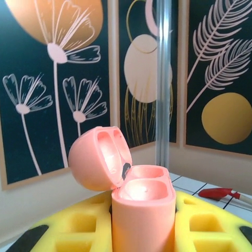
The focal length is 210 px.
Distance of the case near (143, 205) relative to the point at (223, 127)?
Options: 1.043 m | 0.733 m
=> 0.733 m
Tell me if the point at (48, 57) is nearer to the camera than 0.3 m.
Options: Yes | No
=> No
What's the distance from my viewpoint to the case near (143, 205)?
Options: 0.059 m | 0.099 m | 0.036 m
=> 0.059 m
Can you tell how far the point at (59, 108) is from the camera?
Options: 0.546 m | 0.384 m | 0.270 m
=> 0.546 m
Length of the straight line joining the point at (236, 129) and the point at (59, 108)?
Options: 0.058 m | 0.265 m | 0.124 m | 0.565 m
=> 0.565 m
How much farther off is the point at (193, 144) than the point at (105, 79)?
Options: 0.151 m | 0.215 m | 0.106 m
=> 0.151 m
